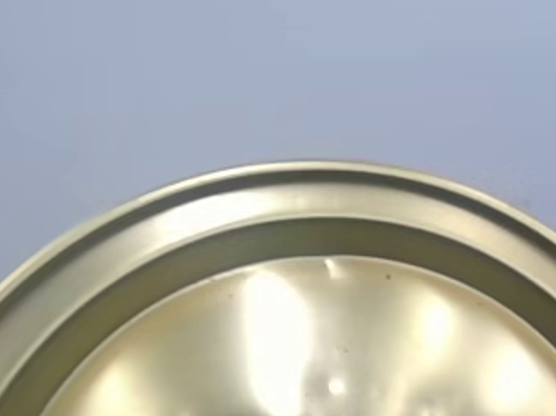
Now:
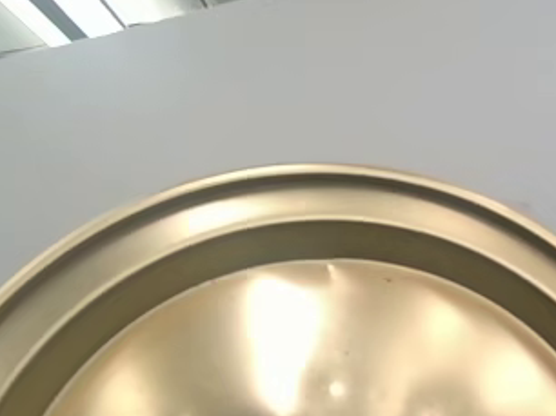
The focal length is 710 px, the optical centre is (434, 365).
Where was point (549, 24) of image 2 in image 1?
out of view
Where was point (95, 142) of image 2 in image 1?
out of view
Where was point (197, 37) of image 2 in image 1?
out of view
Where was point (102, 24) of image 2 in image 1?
out of view
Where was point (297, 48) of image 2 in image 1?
out of view
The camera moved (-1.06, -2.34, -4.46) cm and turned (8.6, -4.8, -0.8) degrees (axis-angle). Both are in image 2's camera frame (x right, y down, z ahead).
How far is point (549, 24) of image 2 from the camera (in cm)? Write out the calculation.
Match in image 1: out of view, so can't triangulate
Depth ≈ 34.6 cm
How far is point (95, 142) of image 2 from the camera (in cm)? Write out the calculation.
Match in image 1: out of view, so can't triangulate
Depth ≈ 33.8 cm
